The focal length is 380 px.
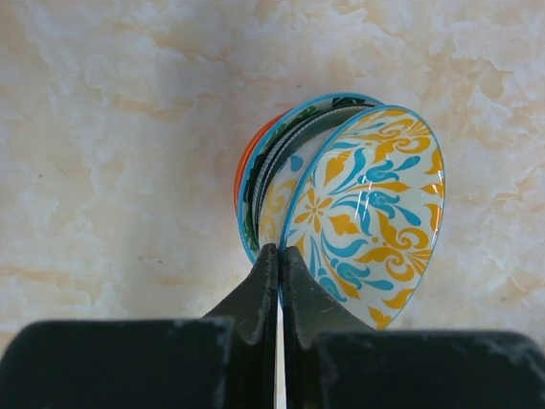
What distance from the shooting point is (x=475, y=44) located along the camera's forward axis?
30.9 centimetres

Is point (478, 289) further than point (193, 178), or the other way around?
point (478, 289)

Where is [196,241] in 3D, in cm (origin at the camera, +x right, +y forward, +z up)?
(-5.9, 29.5, -2.9)

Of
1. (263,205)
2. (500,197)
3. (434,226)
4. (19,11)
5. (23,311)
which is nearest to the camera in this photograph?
(263,205)

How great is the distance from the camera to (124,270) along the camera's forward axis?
0.289 metres

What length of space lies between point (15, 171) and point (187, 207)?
0.121 m

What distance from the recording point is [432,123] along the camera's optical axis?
0.313 meters

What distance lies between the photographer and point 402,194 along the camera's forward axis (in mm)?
219

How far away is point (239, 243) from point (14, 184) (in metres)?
0.167

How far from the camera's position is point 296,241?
0.208 meters

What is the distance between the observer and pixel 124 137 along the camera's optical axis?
27.6cm

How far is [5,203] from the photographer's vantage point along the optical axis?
26.9 cm

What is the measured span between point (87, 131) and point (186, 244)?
0.357 ft

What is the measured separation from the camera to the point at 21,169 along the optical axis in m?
0.267

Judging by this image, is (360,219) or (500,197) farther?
(500,197)

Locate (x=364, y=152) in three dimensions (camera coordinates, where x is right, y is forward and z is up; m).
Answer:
(0.051, 0.208, 0.029)

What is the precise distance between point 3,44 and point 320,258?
0.835ft
